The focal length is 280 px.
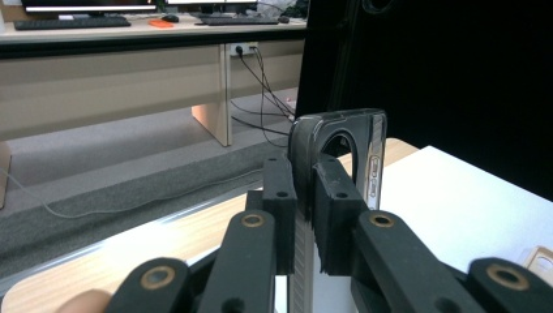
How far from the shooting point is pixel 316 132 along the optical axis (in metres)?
0.102

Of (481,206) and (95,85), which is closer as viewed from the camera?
(481,206)

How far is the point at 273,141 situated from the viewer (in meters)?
2.004

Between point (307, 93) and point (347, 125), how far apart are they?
152.7 centimetres

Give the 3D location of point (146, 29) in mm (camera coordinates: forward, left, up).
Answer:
(1307, 602, 593)

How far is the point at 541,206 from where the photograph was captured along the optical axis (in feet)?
1.635

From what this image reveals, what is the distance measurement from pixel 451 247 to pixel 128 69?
4.842ft

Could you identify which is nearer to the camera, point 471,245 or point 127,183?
point 471,245

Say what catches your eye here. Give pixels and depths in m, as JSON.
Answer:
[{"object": "case", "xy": [369, 157], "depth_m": 0.140}]

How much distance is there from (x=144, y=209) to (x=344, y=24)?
1.332 metres

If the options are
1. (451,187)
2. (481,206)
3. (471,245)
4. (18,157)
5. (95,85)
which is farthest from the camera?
(18,157)

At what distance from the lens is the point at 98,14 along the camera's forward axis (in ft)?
5.132

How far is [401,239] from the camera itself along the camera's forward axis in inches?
2.50

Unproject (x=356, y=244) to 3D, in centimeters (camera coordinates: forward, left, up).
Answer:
(7.3, -2.1, -2.3)

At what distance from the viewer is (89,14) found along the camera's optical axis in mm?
1545

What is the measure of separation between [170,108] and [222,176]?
479 millimetres

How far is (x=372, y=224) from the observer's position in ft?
0.229

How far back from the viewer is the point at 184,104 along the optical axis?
1619 millimetres
